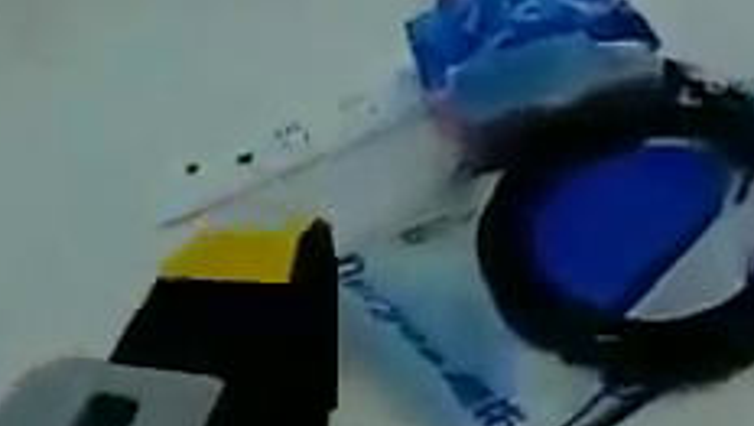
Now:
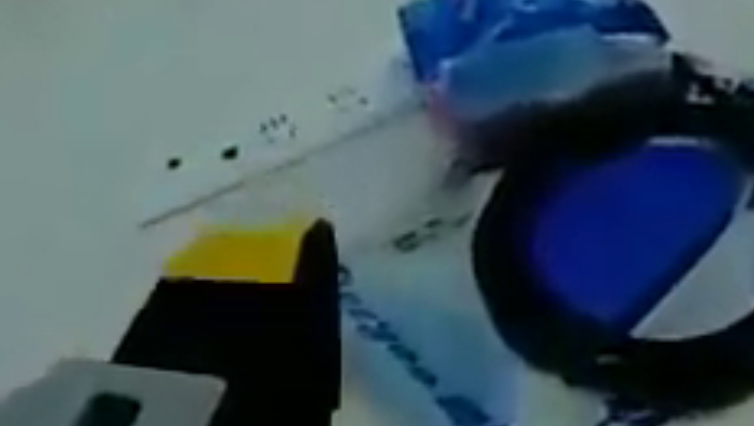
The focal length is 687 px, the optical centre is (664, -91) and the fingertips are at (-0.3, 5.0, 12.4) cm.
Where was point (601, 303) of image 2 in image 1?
[598, 289]
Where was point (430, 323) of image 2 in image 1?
[437, 308]
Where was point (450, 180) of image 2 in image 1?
[455, 180]
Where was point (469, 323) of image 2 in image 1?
[474, 307]
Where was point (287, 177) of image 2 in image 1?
[299, 180]
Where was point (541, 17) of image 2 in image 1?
[539, 26]
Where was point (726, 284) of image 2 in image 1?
[713, 270]
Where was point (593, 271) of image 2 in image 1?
[589, 260]
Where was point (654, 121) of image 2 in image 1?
[647, 124]
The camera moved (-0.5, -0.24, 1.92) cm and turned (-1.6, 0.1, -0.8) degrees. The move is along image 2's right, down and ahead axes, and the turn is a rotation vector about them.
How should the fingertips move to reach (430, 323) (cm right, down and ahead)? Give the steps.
Match in image 1: (437, 308)
Lens distortion: too large to triangulate
Depth by eye: about 17.9 cm
Right of the camera: about -7.4 cm
Down from the camera: about 13.1 cm
From the fingertips = (right, down, depth) - fingertips = (-7.4, 13.1, 17.9) - (-0.3, 5.0, 12.4) = (-7.1, 8.1, 5.5) cm
Would the fingertips close on that exact spot? no
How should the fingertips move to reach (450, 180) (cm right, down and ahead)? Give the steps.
Match in image 1: (455, 180)
Lens distortion: large, but it mostly cancels out here
With the camera's turn undone = (455, 180) rotated by (1.6, -0.1, 0.8) degrees = (452, 155)
Disparity in y = 155 - 180 = -25 px
Pixels from centre = 155 - (-91) = 246 px
Depth = (focal length * move down - pixels from centre * move ahead) / disparity = (687 * (-0.24) - 246 * 1.92) / (-25) = (-164.88 - 472.32) / (-25) = -637.2 / (-25) = 25.5 cm
Right of the camera: about -8.7 cm
Down from the camera: about 11.0 cm
From the fingertips = (right, down, depth) - fingertips = (-8.7, 11.0, 25.5) - (-0.3, 5.0, 12.4) = (-8.4, 6.0, 13.1) cm
Would the fingertips close on that exact spot? no
